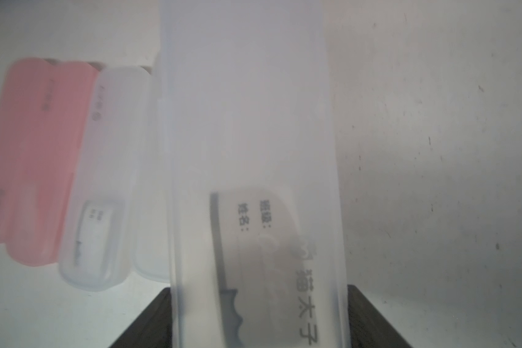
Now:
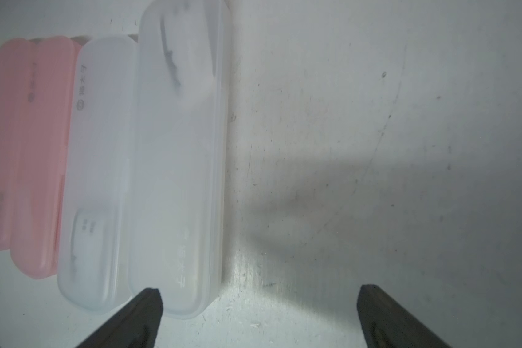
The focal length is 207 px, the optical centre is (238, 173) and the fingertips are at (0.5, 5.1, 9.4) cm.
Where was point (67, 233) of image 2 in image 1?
[73, 222]
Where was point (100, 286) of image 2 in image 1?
[103, 267]
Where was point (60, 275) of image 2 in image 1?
[63, 259]
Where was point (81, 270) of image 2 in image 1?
[85, 254]
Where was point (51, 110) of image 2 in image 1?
[65, 119]
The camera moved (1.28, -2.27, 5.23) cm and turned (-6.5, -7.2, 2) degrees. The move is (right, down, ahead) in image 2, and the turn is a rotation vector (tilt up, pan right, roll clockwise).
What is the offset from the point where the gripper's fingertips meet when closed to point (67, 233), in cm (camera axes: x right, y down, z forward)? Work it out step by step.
Same point in image 1: (73, 222)
Lens distortion: small
Corrected for the turn = (73, 222) rotated by (6.5, 7.2, -2) degrees = (116, 199)
Disparity in x = 116 - 67 = 49 px
Pixels from centre = 116 - 238 = -122 px
Depth = (focal length × move right - pixels from centre × move ahead) / disparity = (207 × 1.28 - (-122) × 5.23) / 49 = (264.96 - (-638.06)) / 49 = 903.02 / 49 = 18.4 cm
Right of the camera ≈ -15.4 cm
Down from the camera ≈ 5.0 cm
From the fingertips = (right, down, depth) - fingertips = (-15.4, 5.0, 18.4) - (0.5, 5.1, 9.4) = (-15.9, -0.1, 9.0) cm
Between the fingers? no
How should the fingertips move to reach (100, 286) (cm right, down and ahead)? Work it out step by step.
Same point in image 1: (103, 267)
Lens distortion: small
Corrected for the turn = (103, 267) rotated by (6.5, 7.2, -2) degrees = (145, 238)
Disparity in y = 238 - 286 = -48 px
Pixels from centre = 238 - 173 = 65 px
Depth = (focal length × move down - pixels from centre × move ahead) / disparity = (207 × (-2.27) - 65 × 5.23) / (-48) = (-469.89 - 339.95) / (-48) = -809.84 / (-48) = 16.9 cm
Right of the camera ≈ -11.4 cm
Down from the camera ≈ 8.7 cm
From the fingertips = (right, down, depth) - fingertips = (-11.4, 8.7, 16.9) - (0.5, 5.1, 9.4) = (-11.9, 3.6, 7.5) cm
Between the fingers? no
